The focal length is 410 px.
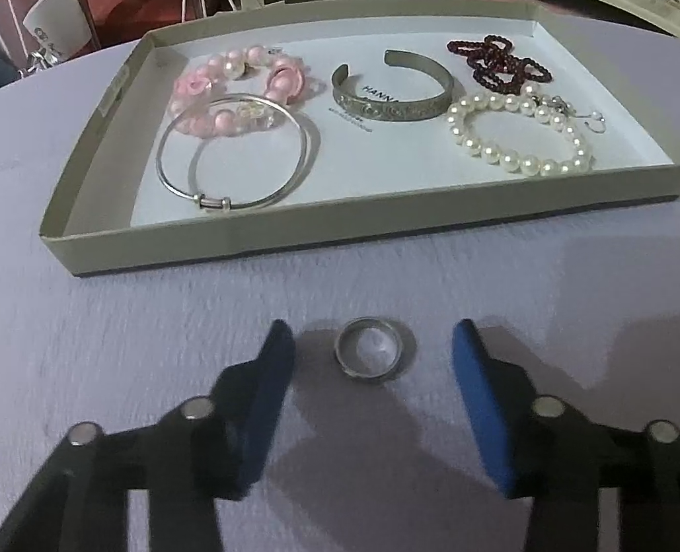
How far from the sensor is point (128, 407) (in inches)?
4.80

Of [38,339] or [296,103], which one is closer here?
[38,339]

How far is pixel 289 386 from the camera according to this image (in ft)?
0.412

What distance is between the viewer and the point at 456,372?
11.6cm

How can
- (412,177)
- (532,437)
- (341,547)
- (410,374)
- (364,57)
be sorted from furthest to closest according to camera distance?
(364,57) > (412,177) > (410,374) > (341,547) > (532,437)

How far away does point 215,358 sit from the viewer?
0.132 meters

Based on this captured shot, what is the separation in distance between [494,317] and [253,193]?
0.360 feet

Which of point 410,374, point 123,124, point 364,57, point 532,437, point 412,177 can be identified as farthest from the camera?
point 364,57

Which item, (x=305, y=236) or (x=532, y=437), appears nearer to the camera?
(x=532, y=437)

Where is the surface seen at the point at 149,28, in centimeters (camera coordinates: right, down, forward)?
(-31.0, -37.3, 49.7)

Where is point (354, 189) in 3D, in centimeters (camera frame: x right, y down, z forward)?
(0.6, -3.6, 16.8)

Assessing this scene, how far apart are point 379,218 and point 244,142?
0.090 metres

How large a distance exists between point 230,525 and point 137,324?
79 millimetres

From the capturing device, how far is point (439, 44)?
239mm

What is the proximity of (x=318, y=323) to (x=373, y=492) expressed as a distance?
59mm

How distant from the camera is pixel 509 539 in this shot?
94 mm

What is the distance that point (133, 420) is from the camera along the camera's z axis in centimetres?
11.9

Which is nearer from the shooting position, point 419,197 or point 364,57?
point 419,197

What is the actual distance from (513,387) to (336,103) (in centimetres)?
17.3

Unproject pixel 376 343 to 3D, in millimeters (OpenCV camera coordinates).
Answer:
(12, 22, 132)

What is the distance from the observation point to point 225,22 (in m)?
0.236

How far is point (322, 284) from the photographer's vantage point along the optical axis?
0.145 m

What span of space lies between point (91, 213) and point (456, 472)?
0.179 meters
